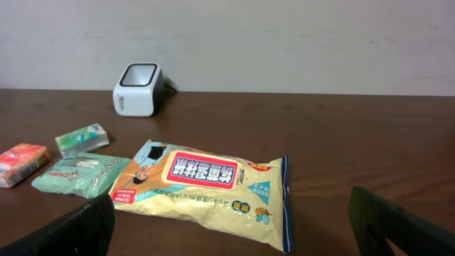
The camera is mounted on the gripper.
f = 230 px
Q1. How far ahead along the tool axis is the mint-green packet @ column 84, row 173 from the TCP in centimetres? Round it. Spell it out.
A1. Eighteen centimetres.

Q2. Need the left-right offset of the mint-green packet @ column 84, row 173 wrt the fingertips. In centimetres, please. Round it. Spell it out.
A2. Nineteen centimetres to the left.

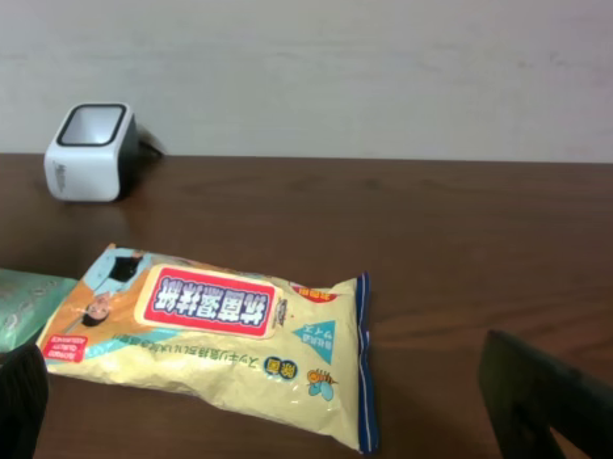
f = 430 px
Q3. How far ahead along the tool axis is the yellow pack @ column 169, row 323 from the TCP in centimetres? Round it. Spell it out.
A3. Fifteen centimetres.

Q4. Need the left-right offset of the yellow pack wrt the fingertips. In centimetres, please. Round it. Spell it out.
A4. Five centimetres to the left.

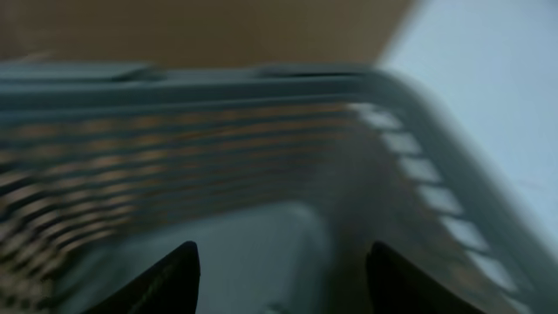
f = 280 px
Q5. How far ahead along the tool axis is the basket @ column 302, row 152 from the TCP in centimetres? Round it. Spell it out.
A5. Twenty-seven centimetres.

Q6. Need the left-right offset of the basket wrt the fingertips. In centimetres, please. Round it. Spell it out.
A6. Three centimetres to the right.

